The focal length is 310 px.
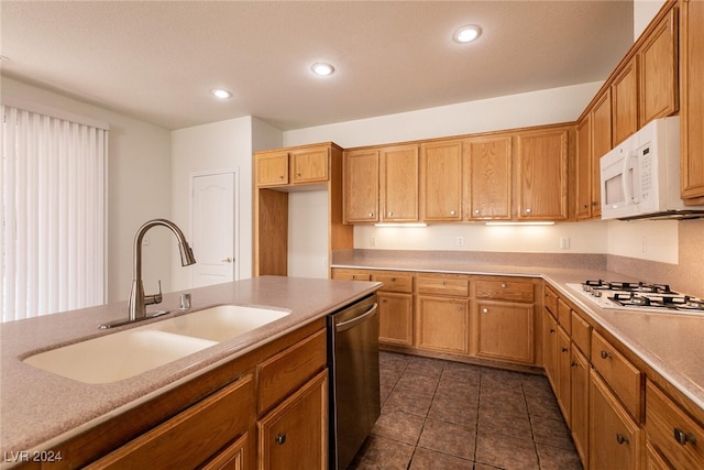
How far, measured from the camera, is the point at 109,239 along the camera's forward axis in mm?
3660

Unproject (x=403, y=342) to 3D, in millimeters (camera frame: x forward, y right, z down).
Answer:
(3176, 531, 1119)

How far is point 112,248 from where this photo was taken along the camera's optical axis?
3695 millimetres

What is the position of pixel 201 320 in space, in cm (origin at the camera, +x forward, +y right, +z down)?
(145, -71, 41)

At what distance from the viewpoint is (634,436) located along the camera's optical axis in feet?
3.39

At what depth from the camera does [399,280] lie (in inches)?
125

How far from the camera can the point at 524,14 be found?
2.06 meters

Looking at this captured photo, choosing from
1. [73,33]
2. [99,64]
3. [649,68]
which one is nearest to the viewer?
[649,68]

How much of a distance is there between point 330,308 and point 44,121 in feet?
12.2

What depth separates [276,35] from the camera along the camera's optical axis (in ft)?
7.47

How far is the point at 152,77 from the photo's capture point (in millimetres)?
2896

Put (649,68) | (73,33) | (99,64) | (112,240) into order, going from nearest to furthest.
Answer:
(649,68)
(73,33)
(99,64)
(112,240)

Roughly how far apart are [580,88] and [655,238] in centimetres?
178

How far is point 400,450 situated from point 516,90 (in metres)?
3.39

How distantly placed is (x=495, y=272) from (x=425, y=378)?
1151mm

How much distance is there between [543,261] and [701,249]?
159 cm

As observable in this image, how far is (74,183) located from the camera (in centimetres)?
330

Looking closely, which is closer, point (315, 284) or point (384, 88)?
point (315, 284)

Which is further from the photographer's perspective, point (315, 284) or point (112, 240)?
point (112, 240)

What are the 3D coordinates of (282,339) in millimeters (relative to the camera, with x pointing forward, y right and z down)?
(1158, -265, 396)

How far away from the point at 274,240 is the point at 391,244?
5.04 feet

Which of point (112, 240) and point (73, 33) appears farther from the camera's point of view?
point (112, 240)

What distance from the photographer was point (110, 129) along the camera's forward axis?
12.0ft
